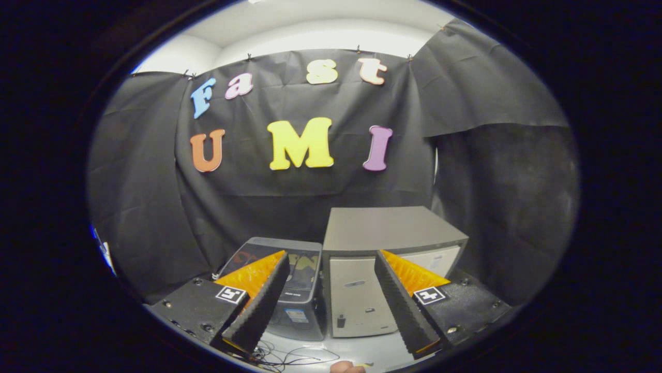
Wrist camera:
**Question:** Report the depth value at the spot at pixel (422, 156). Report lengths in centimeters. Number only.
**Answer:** 52.9

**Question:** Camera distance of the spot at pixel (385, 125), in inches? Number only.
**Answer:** 21.0

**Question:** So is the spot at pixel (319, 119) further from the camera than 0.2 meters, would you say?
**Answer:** Yep

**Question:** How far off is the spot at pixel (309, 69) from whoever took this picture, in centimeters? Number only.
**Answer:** 47.9

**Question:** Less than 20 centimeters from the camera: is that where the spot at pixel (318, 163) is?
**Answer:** Nope

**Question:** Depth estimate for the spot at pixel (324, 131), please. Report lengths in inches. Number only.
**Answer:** 20.9

